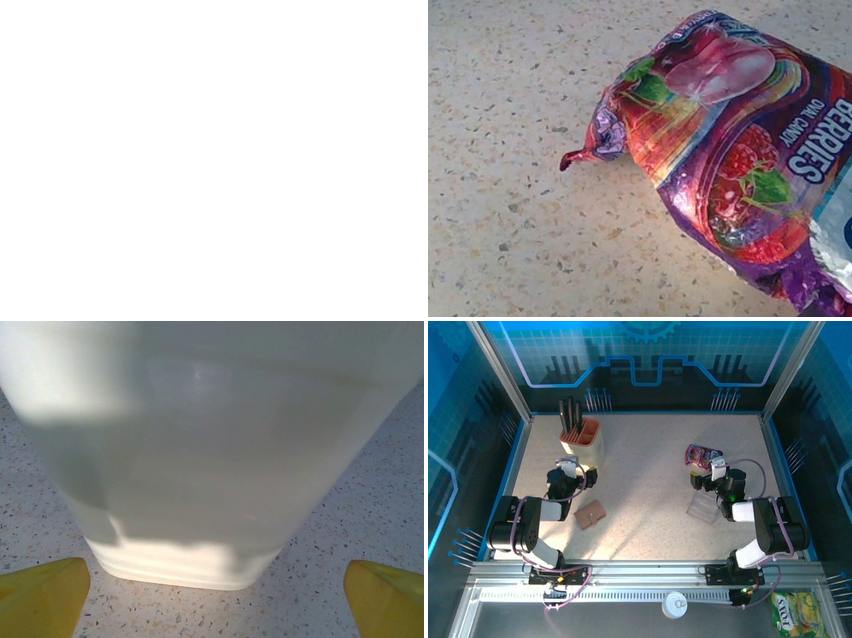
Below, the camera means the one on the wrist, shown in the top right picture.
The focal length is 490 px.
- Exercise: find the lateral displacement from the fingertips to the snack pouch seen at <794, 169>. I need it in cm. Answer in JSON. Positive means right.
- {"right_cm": 5.3}
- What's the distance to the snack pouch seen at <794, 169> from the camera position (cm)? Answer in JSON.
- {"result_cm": 15.4}
